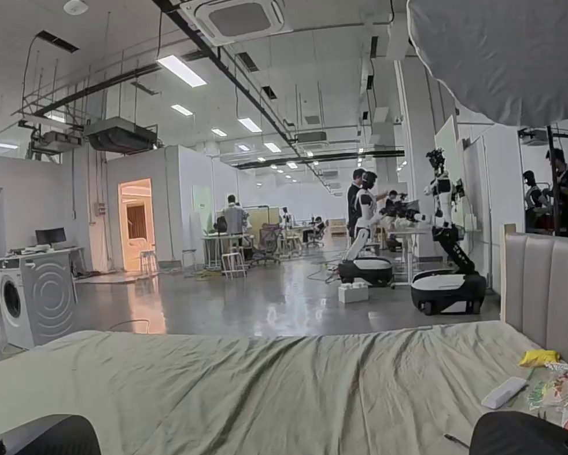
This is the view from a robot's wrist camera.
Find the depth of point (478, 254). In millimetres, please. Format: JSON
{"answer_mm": 3483}
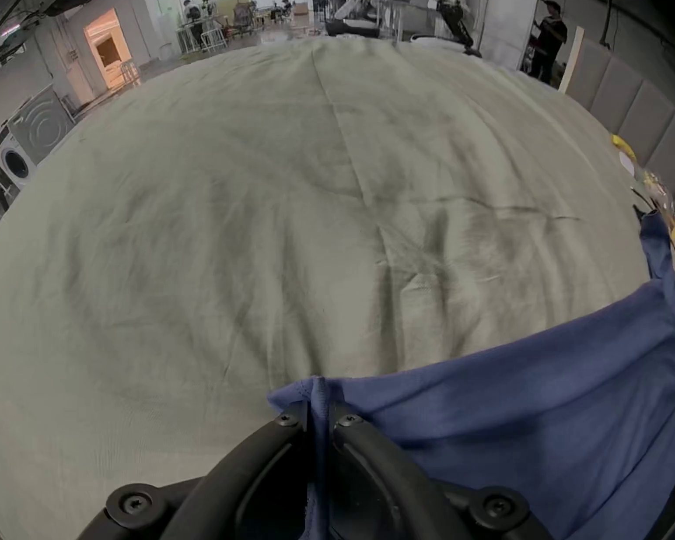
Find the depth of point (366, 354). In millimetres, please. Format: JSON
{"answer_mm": 95}
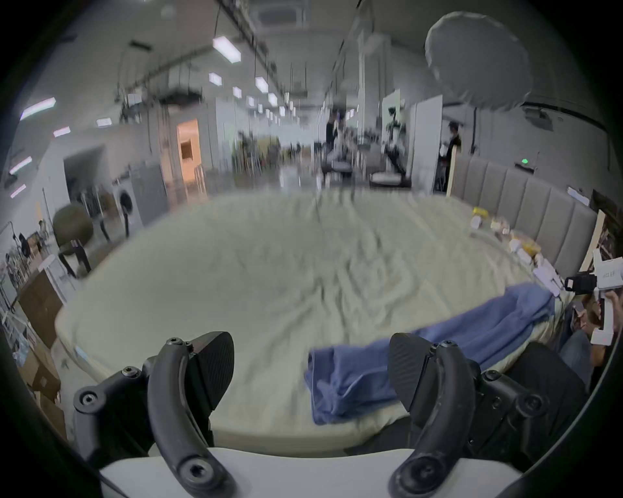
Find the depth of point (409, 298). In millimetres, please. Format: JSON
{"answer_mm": 342}
